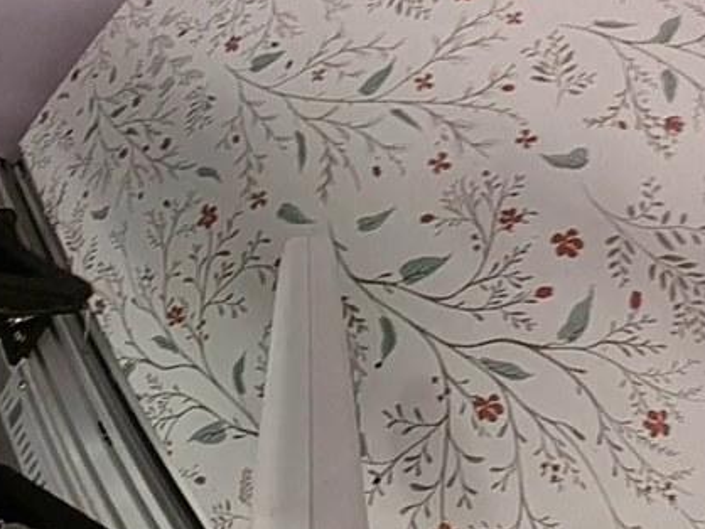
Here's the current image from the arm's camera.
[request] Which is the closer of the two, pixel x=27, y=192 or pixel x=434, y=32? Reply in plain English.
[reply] It's pixel x=434, y=32.
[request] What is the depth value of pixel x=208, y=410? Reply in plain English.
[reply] It's about 36.7 cm away.
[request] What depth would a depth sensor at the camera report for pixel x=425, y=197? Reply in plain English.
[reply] Looks like 34.0 cm.
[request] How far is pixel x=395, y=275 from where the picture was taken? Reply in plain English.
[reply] Around 33.5 cm.
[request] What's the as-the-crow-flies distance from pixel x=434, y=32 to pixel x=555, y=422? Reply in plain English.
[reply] It comes to 26.2 cm.
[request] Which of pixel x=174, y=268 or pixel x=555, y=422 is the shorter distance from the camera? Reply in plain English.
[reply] Pixel x=555, y=422 is closer.
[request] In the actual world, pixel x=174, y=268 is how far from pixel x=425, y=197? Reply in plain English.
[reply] Just about 19.9 cm.
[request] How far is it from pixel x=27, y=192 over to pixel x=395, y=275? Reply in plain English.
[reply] They're about 45.9 cm apart.
